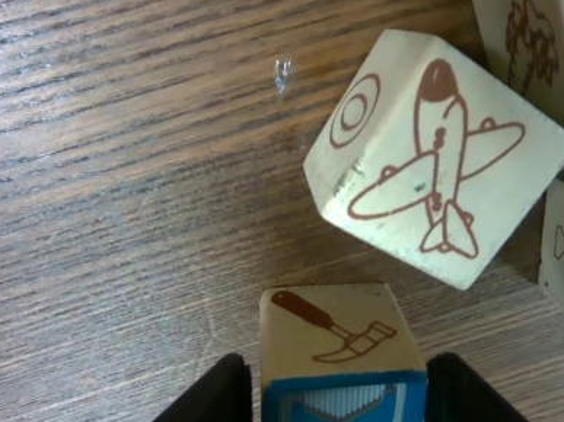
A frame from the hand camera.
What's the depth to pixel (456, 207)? 0.069 m.
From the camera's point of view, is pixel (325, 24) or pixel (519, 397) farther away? Pixel (519, 397).
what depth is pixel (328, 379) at 0.080 m.
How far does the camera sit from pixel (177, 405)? 0.073 m.
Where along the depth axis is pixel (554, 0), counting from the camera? 0.059 m.
